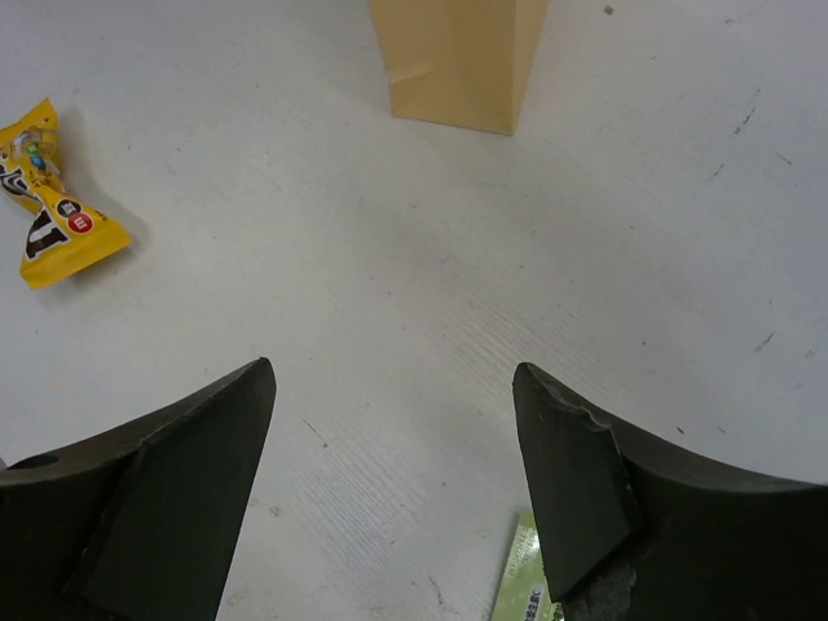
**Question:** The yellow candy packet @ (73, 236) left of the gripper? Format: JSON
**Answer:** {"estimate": true}

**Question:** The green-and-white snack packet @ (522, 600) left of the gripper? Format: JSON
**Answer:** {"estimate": false}

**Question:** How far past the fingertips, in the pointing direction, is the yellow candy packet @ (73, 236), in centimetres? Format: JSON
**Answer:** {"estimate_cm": 14.8}

